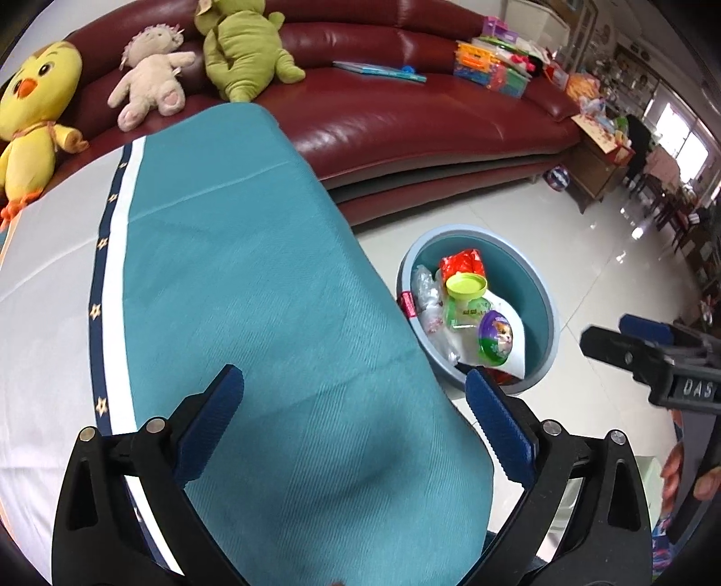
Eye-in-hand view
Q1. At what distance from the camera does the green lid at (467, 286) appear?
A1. Around 348 millimetres

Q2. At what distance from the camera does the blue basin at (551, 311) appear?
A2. Around 309 millimetres

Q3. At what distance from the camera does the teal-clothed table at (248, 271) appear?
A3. Around 211 millimetres

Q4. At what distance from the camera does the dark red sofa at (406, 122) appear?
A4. Around 558 millimetres

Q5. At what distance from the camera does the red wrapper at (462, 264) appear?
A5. Around 374 millimetres

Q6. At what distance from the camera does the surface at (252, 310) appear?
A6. Around 195 millimetres

